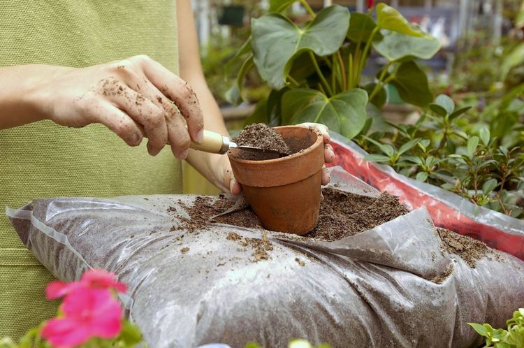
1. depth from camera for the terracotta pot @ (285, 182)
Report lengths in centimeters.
70.2 cm
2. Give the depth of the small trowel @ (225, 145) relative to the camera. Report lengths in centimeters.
71.6 cm
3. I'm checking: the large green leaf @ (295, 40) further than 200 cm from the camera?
no
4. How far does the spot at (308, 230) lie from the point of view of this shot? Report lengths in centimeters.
73.8 cm
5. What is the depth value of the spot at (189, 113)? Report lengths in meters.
0.657 m
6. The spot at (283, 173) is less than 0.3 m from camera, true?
no
